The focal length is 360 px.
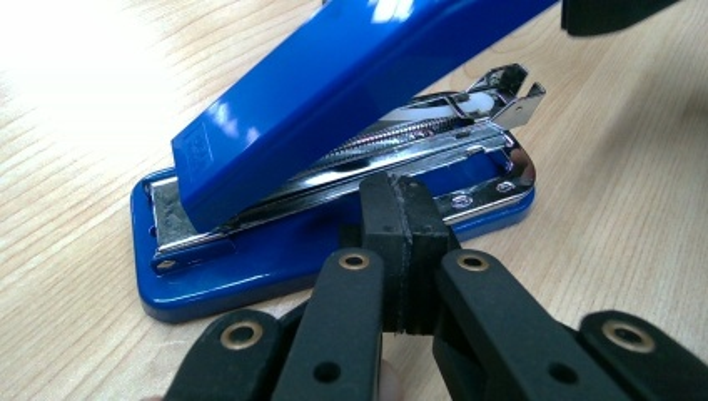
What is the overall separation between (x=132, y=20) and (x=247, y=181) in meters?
0.153

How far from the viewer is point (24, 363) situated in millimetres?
94

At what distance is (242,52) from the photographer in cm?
17.4

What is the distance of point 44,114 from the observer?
0.467ft

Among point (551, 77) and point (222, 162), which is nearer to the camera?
point (222, 162)

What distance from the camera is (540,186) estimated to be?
14.3cm

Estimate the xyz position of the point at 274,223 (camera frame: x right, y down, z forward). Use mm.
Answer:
(-24, 7, 108)

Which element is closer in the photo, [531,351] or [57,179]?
[531,351]

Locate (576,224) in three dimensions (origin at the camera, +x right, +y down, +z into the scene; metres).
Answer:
(0.083, 0.009, 0.134)

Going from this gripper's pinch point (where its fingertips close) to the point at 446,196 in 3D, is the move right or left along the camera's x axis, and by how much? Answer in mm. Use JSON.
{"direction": "right", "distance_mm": 20}

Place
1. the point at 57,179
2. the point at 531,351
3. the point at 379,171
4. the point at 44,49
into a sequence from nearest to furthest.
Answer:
1. the point at 531,351
2. the point at 379,171
3. the point at 57,179
4. the point at 44,49

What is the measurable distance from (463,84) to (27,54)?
19.9 centimetres

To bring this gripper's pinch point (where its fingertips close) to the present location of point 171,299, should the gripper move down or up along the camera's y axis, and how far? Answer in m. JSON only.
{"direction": "down", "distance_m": 0.025}

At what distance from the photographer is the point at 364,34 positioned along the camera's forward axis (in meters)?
0.075

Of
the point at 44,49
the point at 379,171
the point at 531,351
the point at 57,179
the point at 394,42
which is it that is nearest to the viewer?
the point at 531,351

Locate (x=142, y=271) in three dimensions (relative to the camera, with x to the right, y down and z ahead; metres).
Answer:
(-0.059, 0.020, 0.100)

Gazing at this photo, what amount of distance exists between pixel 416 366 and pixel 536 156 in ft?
0.333

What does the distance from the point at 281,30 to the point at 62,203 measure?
126 millimetres

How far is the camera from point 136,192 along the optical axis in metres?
0.114

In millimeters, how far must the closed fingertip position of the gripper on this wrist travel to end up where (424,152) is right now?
22

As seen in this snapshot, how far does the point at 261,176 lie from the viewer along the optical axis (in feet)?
0.288

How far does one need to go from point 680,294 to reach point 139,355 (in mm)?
171

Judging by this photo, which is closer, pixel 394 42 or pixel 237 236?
pixel 394 42

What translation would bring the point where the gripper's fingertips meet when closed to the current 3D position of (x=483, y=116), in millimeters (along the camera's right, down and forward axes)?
(33, -30, 8)

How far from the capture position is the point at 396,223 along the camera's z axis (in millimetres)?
66

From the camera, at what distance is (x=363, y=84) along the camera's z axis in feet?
0.248

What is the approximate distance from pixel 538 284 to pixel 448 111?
6.5 cm
